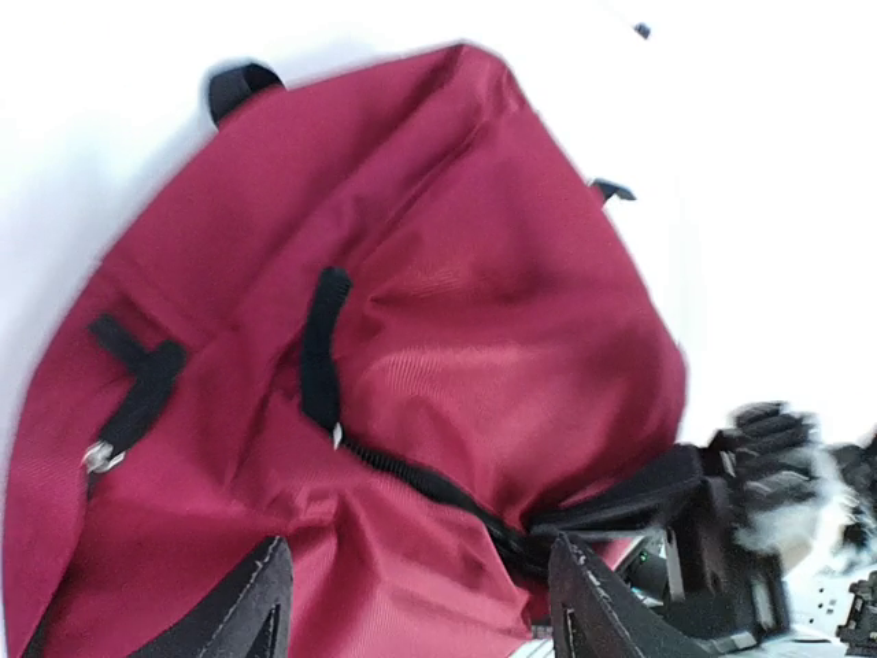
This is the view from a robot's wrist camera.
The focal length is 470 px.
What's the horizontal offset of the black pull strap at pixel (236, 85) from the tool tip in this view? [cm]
left: 10.1 cm

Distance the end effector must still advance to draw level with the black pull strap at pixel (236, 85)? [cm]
~18.0 cm

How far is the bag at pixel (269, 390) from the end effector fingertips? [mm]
~99 mm

